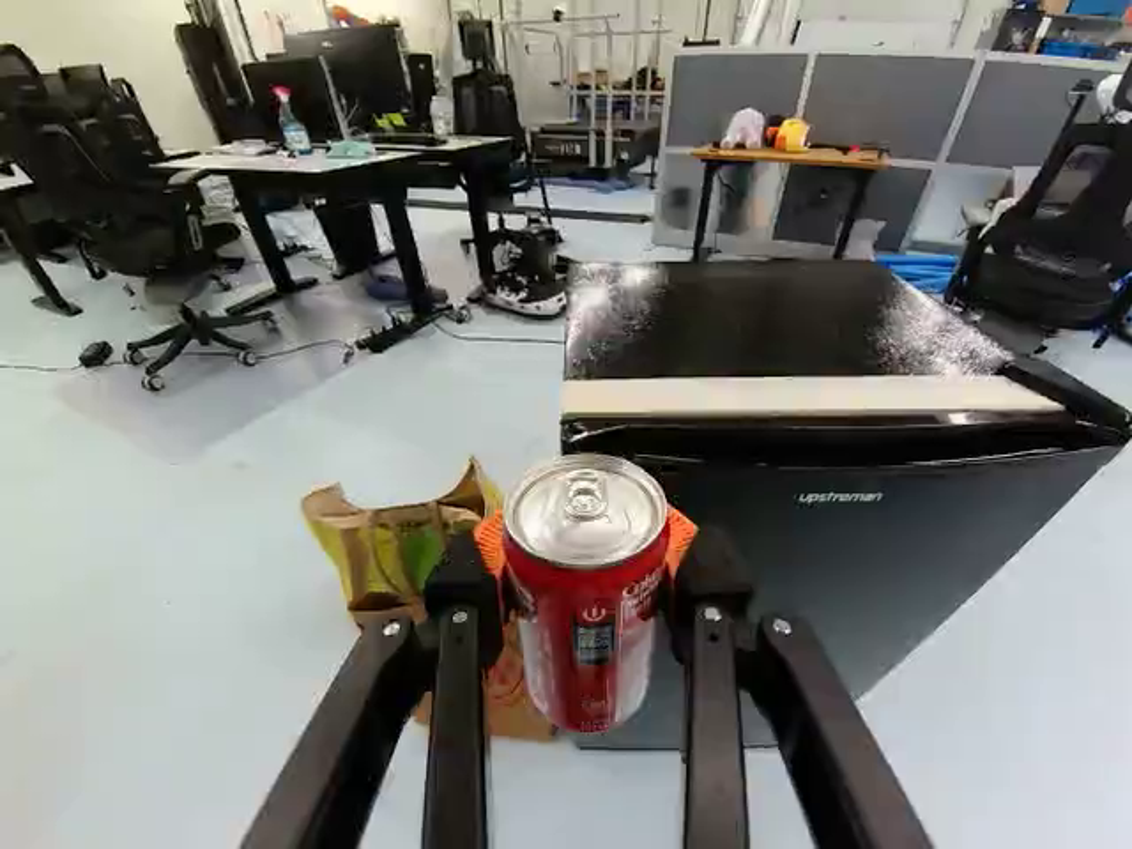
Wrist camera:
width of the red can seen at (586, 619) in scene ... 1.9 inches
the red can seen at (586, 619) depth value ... 5.7 inches
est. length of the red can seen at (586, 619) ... 4.6 inches
